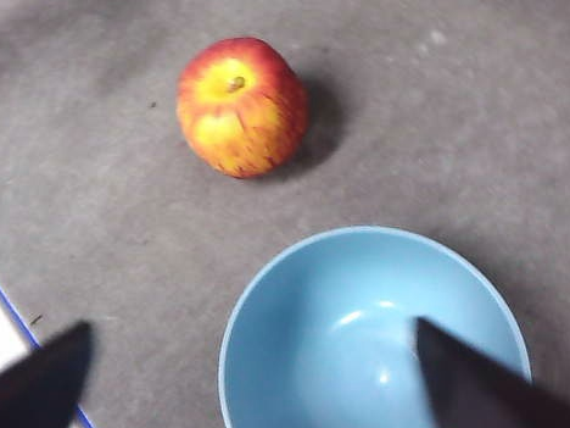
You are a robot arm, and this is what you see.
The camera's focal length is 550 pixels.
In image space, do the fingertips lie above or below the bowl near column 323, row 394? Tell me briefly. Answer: In the picture, the fingertips are above the bowl near column 323, row 394.
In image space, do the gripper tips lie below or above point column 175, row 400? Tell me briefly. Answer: In the camera image, the gripper tips are above point column 175, row 400.
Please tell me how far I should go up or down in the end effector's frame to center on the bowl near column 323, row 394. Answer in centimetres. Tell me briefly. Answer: The gripper should go 11.2 cm down.
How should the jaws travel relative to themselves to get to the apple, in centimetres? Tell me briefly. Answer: I'd say 0.6 cm left, 1.4 cm up and 17.4 cm forward.
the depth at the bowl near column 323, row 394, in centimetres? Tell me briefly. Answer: I'd estimate 26.8 cm.
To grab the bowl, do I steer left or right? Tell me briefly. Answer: Looks like right.
